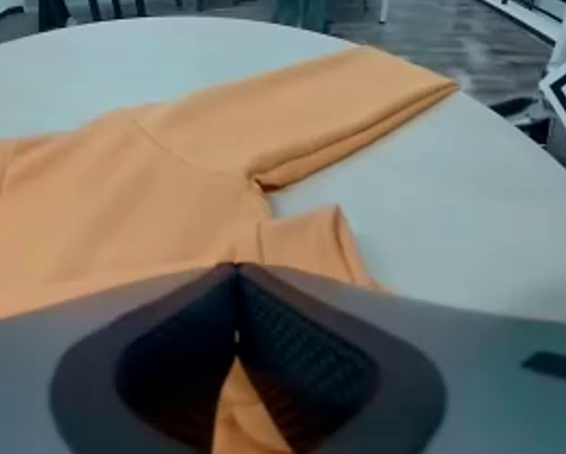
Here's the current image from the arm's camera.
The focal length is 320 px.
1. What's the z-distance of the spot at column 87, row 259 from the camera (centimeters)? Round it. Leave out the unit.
17
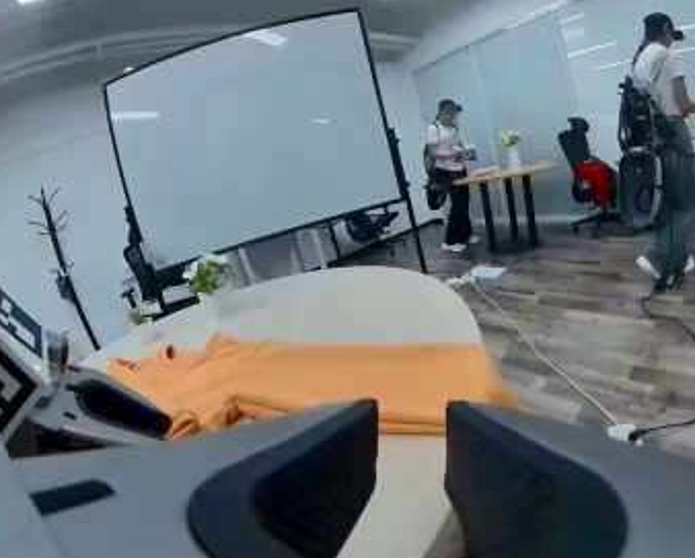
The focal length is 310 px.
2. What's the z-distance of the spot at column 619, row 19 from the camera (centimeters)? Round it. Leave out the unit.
158
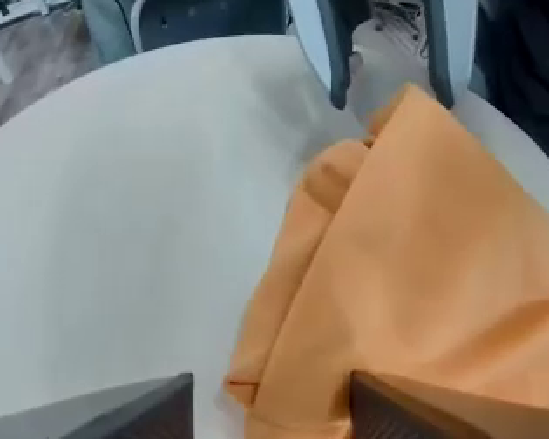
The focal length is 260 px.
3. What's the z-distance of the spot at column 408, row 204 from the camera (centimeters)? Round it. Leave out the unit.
13
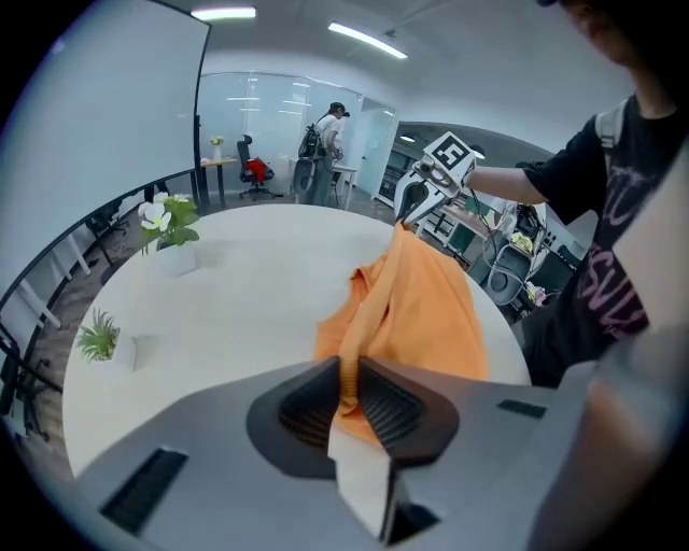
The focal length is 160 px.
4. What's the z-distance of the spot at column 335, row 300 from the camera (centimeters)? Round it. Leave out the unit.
28
